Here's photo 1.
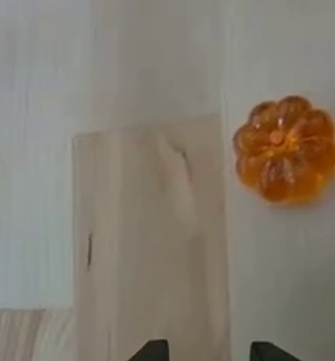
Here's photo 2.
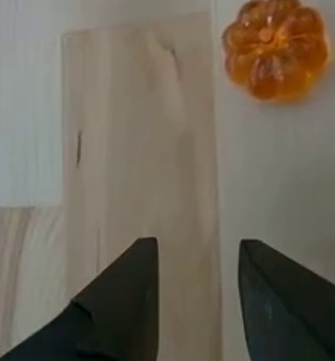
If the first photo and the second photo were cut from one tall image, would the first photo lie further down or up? Up
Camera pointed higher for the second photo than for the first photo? No
